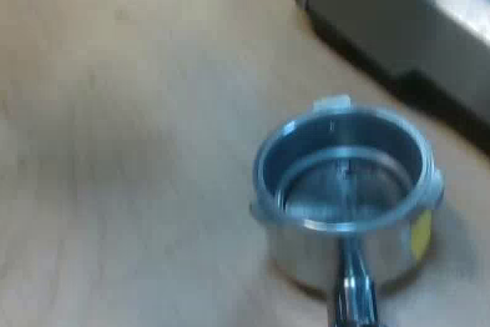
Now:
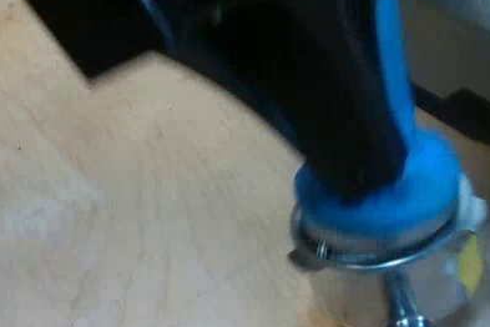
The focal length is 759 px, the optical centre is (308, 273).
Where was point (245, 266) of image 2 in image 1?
[184, 241]
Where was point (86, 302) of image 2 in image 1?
[16, 271]
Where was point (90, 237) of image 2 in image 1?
[18, 196]
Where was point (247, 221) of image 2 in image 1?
[187, 190]
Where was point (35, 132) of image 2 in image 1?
out of view
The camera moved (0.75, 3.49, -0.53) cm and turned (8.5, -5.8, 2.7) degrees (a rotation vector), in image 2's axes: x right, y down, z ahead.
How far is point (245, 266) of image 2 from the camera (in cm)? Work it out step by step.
In image 1: (184, 241)
Lens distortion: small
Corrected for the turn = (184, 241) rotated by (-8.5, 5.8, -2.7) degrees = (263, 358)
Parallax in y = 358 - 266 = 92 px
Pixels from centre = 358 - 273 = 85 px
Depth = (focal length * move down - pixels from centre * move ahead) / parallax = (759 * 3.49 - 85 * (-0.53)) / 92 = (2648.91 - (-45.05)) / 92 = 2693.96 / 92 = 29.3 cm
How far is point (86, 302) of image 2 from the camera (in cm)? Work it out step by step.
In image 1: (16, 271)
Lens distortion: small
Corrected for the turn = (16, 271) rotated by (-8.5, 5.8, -2.7) degrees = (101, 394)
Parallax in y = 394 - 302 = 92 px
Pixels from centre = 394 - 273 = 121 px
Depth = (focal length * move down - pixels from centre * move ahead) / parallax = (759 * 3.49 - 121 * (-0.53)) / 92 = (2648.91 - (-64.13)) / 92 = 2713.04 / 92 = 29.5 cm
